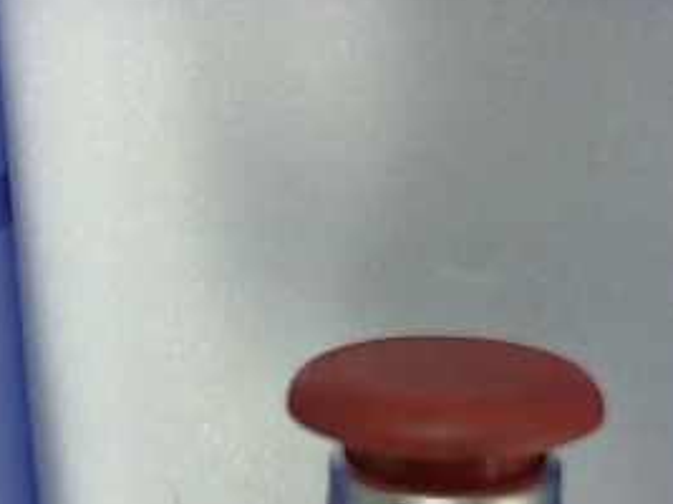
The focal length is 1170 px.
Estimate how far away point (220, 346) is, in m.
0.265
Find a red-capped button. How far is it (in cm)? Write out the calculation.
Pixel: (454, 414)
Edges: (293, 414), (601, 414)
Size in the image = 601 - 293 = 308 px
Actual size: about 3.5 cm
Depth = focal length * actual size / size in the image = 1170 * 3.5 / 308 = 13.3 cm
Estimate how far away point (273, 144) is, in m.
0.257
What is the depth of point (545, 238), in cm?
25.8
